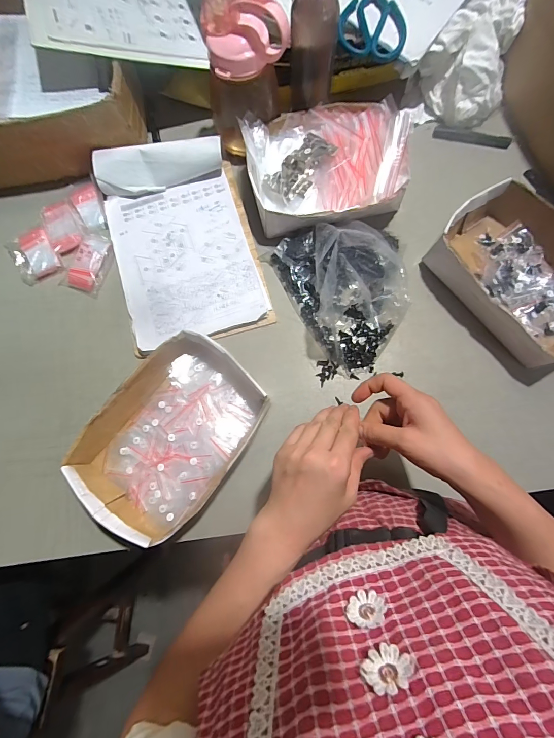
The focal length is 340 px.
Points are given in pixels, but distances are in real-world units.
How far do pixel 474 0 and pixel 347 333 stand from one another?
597 mm

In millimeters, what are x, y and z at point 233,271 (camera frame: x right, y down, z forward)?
(-70, -156, 542)

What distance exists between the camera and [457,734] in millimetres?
158

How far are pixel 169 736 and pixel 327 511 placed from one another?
0.198 metres

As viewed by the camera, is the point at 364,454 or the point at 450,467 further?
the point at 364,454

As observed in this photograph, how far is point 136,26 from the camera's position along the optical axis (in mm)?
523

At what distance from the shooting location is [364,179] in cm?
51.6

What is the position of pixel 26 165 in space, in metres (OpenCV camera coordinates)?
(-0.402, -0.327, 0.545)

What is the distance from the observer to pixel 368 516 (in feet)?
1.159

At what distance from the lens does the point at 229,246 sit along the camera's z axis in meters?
0.550

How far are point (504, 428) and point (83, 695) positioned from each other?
5.056 ft

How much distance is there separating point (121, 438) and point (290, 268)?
354 mm

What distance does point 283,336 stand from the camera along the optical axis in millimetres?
522

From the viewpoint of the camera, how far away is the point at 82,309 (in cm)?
53.8

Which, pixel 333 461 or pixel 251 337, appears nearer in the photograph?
pixel 333 461

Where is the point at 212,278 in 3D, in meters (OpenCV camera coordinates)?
(-0.102, -0.144, 0.541)

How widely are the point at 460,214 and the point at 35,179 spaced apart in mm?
694

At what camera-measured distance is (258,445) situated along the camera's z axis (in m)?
0.492

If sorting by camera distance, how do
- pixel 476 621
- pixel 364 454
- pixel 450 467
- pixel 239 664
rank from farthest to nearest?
1. pixel 364 454
2. pixel 450 467
3. pixel 239 664
4. pixel 476 621

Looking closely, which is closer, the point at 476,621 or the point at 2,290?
the point at 476,621

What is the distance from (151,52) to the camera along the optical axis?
52.8 centimetres

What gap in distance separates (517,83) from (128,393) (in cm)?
82.7

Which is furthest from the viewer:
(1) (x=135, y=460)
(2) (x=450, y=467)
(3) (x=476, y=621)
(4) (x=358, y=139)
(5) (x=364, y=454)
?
(4) (x=358, y=139)
